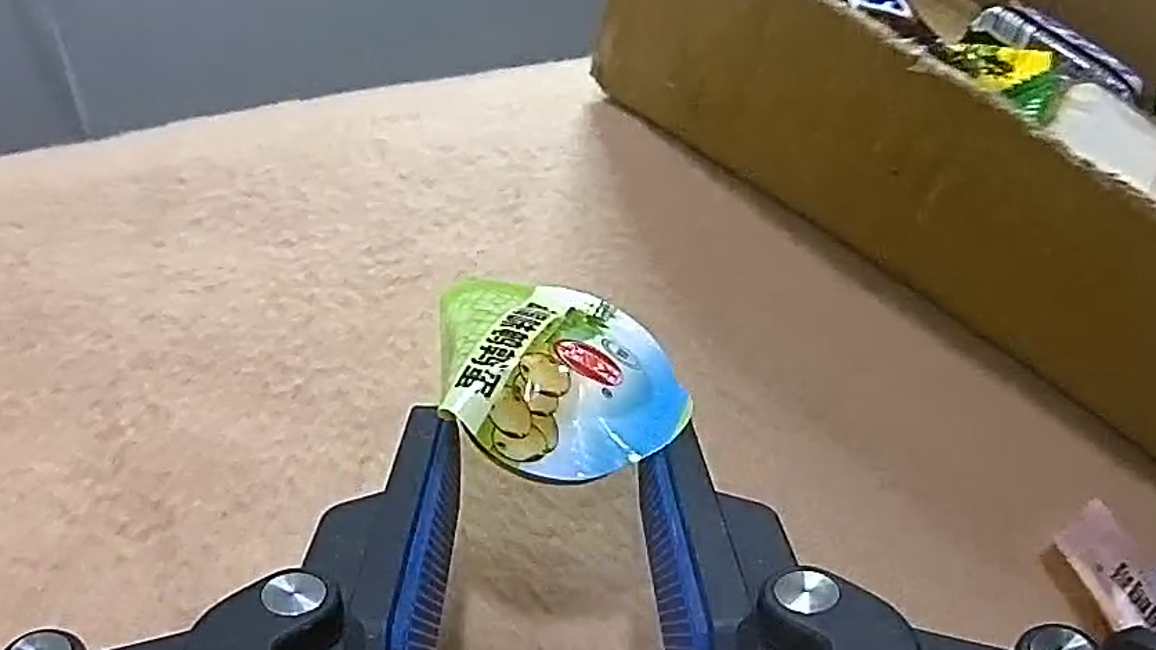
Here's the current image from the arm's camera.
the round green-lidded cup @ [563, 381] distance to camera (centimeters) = 11.0
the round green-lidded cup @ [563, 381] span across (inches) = 1.3
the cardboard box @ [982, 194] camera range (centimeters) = 16.0
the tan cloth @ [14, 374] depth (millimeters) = 141
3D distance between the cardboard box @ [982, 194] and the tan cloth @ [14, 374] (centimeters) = 19.8
